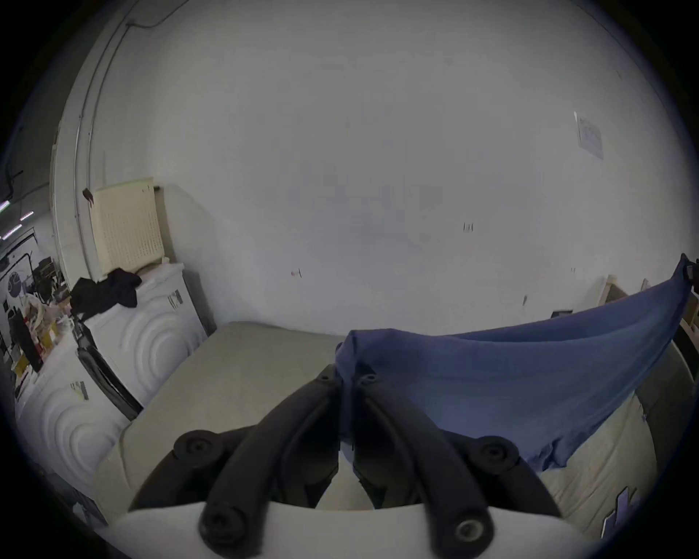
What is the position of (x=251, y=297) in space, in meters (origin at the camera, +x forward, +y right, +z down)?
(0.909, -0.465, 0.083)

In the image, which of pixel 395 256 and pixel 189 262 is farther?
pixel 189 262

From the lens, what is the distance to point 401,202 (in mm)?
622

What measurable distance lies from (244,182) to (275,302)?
532 millimetres

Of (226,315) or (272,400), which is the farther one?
(226,315)

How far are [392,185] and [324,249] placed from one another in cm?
32.6

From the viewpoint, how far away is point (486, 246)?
616 mm

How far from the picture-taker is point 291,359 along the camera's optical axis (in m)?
0.725

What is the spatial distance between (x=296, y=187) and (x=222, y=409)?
78.6 centimetres

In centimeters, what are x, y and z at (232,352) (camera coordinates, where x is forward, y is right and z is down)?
(73.7, -48.5, 29.8)

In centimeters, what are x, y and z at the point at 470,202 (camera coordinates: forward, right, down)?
(57.1, 39.5, -25.6)

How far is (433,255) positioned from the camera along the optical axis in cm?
67.0

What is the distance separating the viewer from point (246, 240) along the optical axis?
78.9 cm

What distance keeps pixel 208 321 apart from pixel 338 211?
1.033 meters

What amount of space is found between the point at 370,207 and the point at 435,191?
0.221 metres

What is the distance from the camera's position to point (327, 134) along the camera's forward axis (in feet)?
1.864

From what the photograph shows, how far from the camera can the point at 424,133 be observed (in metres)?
0.513

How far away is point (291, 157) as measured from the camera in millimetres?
620

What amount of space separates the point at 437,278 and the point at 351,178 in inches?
17.88

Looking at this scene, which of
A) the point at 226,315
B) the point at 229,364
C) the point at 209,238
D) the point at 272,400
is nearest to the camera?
the point at 272,400

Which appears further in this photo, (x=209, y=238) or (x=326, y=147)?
(x=209, y=238)

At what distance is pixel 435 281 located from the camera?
0.705 m

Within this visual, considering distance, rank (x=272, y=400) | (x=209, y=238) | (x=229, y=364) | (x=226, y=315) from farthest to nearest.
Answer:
1. (x=226, y=315)
2. (x=209, y=238)
3. (x=229, y=364)
4. (x=272, y=400)
